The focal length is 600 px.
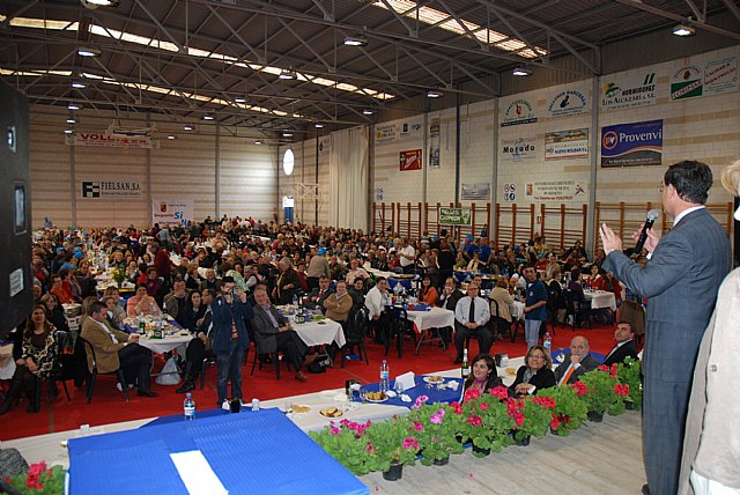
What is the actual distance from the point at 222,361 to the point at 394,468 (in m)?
3.63

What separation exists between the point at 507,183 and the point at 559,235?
2.54 meters

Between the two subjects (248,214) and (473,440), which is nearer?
(473,440)

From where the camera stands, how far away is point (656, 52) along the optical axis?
1402 cm

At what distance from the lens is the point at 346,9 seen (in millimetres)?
14156

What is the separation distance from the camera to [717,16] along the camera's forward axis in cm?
1261

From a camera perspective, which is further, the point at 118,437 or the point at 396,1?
the point at 396,1

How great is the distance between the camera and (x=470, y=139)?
2000cm

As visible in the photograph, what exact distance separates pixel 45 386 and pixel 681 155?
13.3 meters

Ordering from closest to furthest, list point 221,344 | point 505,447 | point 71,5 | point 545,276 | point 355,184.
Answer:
point 505,447
point 221,344
point 545,276
point 71,5
point 355,184

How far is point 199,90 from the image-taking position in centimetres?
1898

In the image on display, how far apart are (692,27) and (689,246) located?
36.0 ft

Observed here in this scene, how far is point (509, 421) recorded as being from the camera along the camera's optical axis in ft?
12.9

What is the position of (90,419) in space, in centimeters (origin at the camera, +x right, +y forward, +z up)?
(-299, 644, -184)

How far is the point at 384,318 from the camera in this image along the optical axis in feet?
31.0

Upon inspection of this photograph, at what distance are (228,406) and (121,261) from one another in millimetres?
9912

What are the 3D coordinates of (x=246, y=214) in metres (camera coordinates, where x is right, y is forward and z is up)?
(-6.75, 33.00, 1.81)

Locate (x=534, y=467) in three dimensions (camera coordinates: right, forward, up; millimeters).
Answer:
(1036, 3783, -1385)

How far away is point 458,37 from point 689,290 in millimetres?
14342

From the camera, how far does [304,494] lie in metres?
1.55

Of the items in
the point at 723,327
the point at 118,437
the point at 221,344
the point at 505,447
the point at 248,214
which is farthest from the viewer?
the point at 248,214

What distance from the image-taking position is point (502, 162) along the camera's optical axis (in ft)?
61.3

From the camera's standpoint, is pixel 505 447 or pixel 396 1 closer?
pixel 505 447
